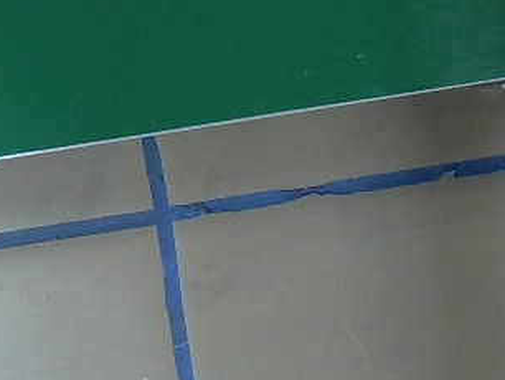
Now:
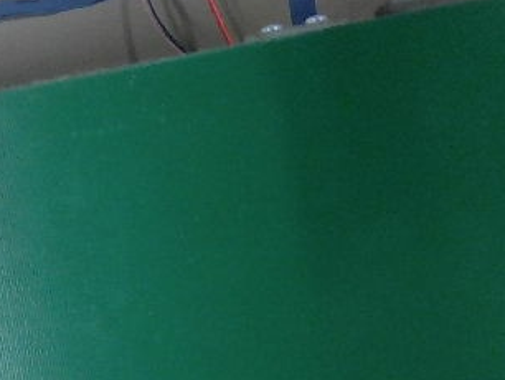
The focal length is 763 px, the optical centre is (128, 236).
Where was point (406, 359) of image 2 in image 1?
out of view
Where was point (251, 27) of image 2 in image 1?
out of view
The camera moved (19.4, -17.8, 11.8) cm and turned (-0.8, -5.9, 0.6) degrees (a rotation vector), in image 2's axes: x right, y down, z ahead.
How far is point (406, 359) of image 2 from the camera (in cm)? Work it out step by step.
Same point in image 1: out of view, so can't triangulate
Depth ≈ 24.0 cm
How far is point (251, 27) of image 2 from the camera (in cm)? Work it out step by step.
Same point in image 1: out of view, so can't triangulate
Depth ≈ 30.0 cm
